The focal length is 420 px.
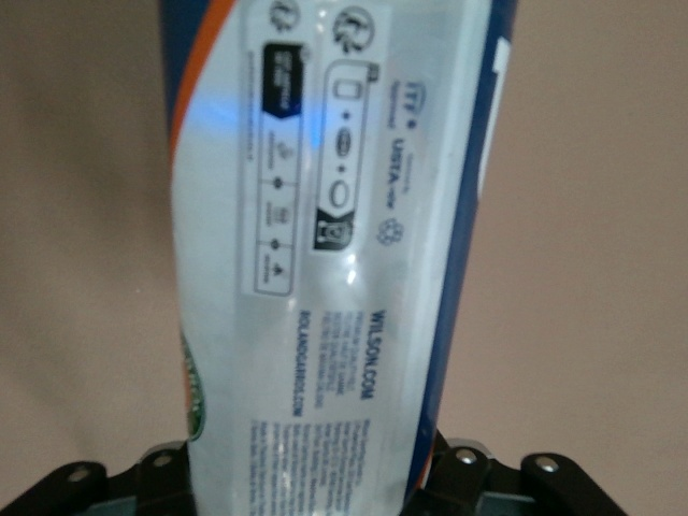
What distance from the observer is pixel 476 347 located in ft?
0.811

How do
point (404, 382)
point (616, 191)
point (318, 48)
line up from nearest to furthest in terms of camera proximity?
point (318, 48) < point (404, 382) < point (616, 191)

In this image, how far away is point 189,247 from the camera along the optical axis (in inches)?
2.75

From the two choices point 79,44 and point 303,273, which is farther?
point 79,44

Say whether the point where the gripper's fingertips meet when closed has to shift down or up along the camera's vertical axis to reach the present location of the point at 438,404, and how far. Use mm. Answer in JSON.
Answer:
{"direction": "up", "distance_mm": 25}

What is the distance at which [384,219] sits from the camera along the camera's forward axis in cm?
6.9

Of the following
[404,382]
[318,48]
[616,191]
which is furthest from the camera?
[616,191]

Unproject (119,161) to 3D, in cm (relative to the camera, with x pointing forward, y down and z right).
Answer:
(17.9, -4.3, -9.8)

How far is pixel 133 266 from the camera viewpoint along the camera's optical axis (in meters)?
0.191

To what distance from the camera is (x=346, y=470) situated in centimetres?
8.1

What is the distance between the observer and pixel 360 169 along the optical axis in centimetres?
6.5

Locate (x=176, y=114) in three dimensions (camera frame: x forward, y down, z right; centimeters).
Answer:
(6.3, -2.2, -2.6)

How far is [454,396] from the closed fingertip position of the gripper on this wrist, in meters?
0.120

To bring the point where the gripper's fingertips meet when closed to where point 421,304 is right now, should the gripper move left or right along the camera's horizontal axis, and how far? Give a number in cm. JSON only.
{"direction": "right", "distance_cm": 2.5}

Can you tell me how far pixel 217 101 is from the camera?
6.1 cm

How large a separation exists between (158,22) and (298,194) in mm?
155

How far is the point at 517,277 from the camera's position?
0.241 metres

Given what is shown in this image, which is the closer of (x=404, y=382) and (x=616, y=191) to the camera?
(x=404, y=382)

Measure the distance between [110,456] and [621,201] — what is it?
317 millimetres

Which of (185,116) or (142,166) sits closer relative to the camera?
(185,116)

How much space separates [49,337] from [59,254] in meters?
0.040

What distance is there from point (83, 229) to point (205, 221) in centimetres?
14.9

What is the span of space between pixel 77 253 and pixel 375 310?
0.168m

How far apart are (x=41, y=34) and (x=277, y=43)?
161 mm

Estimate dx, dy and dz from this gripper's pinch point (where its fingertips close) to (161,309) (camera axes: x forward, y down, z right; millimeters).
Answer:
(35, -36, -78)

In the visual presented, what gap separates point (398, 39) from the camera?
6.0 centimetres

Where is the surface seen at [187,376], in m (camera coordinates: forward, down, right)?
(0.081, 0.023, -0.031)
